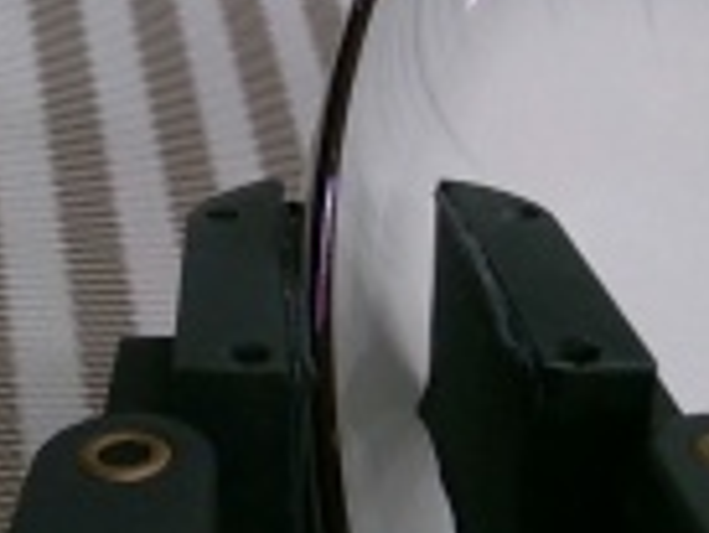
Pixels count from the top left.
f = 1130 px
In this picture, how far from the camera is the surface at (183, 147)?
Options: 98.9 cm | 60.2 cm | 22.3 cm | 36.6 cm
22.3 cm
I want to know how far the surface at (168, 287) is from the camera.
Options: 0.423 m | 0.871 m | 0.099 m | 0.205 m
0.205 m
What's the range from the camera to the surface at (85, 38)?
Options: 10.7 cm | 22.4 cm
22.4 cm
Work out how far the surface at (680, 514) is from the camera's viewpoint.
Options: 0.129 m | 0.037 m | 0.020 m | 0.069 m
0.069 m
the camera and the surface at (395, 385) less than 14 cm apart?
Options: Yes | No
Yes
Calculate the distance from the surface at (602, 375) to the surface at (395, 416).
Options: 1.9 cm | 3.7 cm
3.7 cm
